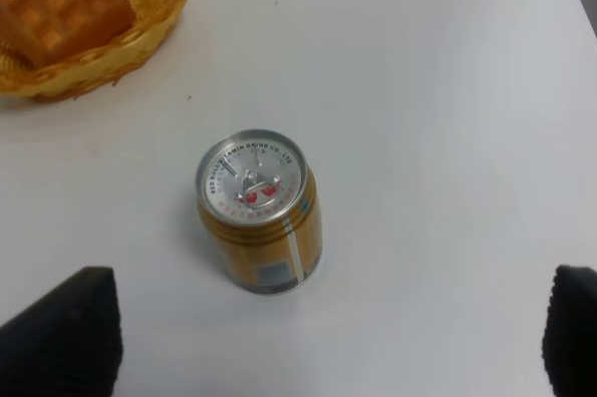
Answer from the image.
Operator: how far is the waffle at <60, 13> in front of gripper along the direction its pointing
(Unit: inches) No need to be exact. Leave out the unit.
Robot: 14
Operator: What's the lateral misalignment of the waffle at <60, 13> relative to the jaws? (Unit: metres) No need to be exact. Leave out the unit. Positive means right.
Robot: -0.18
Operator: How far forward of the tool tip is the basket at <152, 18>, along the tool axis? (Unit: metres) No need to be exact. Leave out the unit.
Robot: 0.36
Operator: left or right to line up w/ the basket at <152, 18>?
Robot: left
